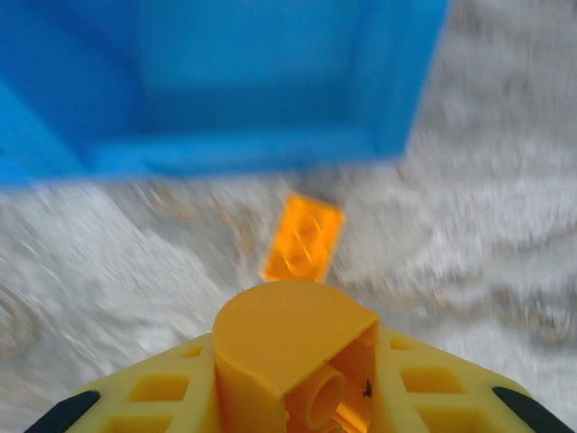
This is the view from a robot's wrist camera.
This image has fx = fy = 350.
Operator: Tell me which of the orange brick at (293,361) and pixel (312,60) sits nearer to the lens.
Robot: orange brick at (293,361)
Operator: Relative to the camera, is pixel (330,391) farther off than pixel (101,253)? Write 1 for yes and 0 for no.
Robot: 0
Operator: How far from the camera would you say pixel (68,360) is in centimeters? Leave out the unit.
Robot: 22.0
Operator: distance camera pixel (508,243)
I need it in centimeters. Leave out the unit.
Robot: 20.2
